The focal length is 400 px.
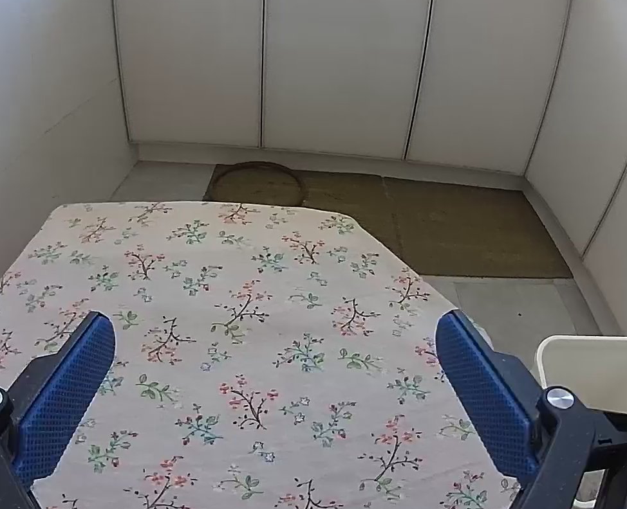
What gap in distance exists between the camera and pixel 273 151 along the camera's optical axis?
1.090 m

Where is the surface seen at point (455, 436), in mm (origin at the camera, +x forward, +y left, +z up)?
(334, -136, -175)

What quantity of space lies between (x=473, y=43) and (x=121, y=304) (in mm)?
956

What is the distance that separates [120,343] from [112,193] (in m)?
0.759

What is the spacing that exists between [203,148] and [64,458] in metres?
0.959

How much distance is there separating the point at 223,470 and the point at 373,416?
0.143 meters

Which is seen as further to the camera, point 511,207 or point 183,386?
point 511,207

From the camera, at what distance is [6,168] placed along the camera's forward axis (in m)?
0.539

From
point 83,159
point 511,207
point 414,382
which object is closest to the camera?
point 414,382

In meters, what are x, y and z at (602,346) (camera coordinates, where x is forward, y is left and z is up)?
(0.416, -0.386, -0.134)

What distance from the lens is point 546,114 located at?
0.947 metres

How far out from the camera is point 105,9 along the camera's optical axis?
74.5 centimetres

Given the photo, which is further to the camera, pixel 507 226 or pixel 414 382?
pixel 507 226

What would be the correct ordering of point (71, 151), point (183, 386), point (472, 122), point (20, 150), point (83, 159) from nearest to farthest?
point (183, 386) < point (20, 150) < point (71, 151) < point (83, 159) < point (472, 122)

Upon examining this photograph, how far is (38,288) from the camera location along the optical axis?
1.318 feet

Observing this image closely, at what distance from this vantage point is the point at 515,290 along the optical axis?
85.4 centimetres

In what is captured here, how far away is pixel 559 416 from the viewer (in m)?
0.065

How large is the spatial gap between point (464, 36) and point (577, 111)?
1.156 feet

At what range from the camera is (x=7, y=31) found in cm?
44.5

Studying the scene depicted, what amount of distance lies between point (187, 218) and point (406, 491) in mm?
418

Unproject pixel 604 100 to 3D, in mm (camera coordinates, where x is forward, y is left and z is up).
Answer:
(687, -687, 324)

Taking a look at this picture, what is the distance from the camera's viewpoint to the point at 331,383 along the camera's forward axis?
1.225 ft

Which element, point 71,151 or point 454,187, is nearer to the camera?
point 71,151
